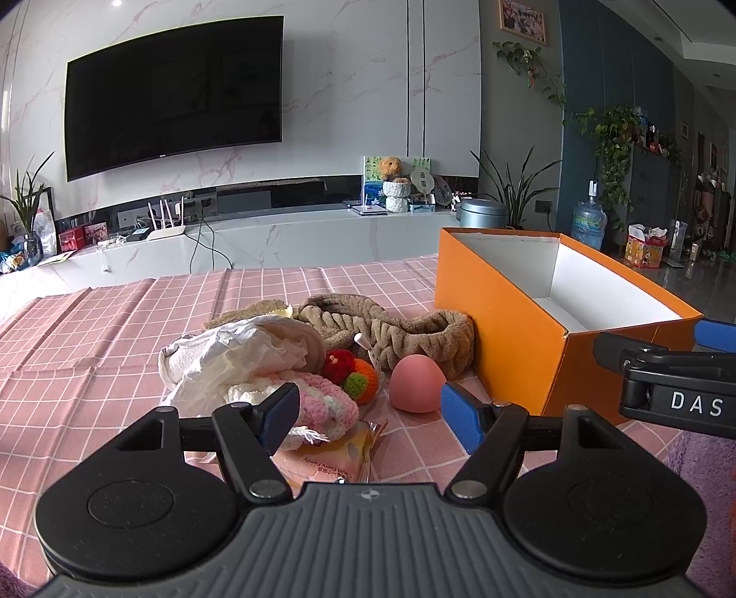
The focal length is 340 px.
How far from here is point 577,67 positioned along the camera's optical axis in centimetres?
173.2

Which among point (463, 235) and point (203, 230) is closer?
point (463, 235)

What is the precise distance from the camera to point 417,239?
172.6cm

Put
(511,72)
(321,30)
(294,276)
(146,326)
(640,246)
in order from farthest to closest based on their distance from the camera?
(640,246)
(511,72)
(321,30)
(294,276)
(146,326)

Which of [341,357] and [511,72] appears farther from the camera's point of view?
[511,72]

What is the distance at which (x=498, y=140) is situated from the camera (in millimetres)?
1882

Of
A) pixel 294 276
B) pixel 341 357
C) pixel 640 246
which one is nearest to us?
pixel 341 357

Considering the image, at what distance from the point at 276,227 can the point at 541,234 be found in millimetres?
1245

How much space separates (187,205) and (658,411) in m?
1.818

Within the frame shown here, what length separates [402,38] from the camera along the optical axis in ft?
4.770

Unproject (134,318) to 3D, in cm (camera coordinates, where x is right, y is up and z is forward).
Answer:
(-37.8, -1.9, 45.8)

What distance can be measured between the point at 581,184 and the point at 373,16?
188.5 centimetres

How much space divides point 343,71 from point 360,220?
81.8 cm

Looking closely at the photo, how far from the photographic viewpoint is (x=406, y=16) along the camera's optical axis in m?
1.393

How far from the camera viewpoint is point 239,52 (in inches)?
47.08

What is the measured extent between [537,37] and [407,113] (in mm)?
1234

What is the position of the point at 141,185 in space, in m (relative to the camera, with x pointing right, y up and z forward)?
(-1.173, 0.624, 1.400)

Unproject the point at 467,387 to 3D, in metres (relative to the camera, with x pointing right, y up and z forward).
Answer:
(0.096, -0.080, 0.330)

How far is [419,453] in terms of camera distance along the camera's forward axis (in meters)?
0.256

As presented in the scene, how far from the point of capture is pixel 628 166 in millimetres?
1906

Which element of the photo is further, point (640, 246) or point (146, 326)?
point (640, 246)

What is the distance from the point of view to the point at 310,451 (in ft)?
0.702

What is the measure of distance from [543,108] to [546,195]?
0.639 meters
